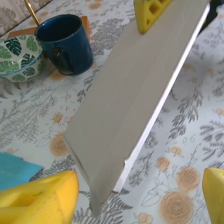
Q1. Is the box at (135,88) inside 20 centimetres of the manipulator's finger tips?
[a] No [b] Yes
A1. [b]

